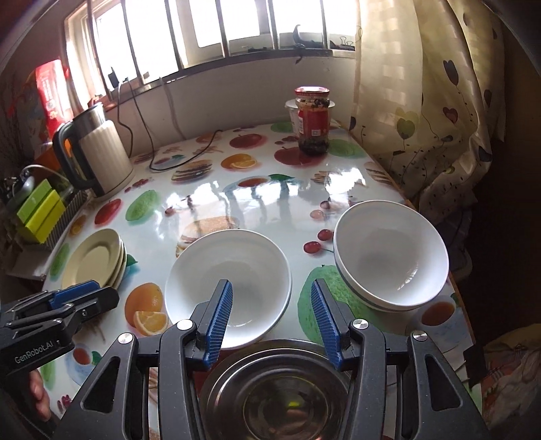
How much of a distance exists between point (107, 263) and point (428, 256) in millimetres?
404

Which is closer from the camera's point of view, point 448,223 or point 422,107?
point 422,107

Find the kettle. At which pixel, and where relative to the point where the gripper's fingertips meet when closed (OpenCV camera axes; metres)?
(101, 155), offset (-0.401, -0.213, 0.220)

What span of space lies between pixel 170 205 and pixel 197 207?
6.2 cm

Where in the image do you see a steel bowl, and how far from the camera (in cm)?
(277, 395), 13.8 cm

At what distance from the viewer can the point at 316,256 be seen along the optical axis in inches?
9.39

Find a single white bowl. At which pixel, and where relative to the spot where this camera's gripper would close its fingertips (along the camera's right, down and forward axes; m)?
(253, 276), offset (-0.015, 0.002, 0.038)

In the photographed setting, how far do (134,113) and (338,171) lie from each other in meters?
0.638

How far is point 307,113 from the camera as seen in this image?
0.337 meters

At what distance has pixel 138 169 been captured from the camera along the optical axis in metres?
0.487

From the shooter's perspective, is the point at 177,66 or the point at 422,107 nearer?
the point at 422,107

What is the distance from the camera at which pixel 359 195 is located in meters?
0.299

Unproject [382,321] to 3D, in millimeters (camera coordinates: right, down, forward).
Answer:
(114, 92, 173)

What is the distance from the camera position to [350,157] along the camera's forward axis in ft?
1.243

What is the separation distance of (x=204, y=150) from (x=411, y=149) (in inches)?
20.42

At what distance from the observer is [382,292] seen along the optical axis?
0.563ft

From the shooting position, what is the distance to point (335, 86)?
482 millimetres

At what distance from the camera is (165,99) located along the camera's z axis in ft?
1.575

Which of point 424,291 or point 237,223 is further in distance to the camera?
point 237,223

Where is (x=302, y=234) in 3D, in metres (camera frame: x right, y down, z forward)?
(0.042, 0.005, 0.264)
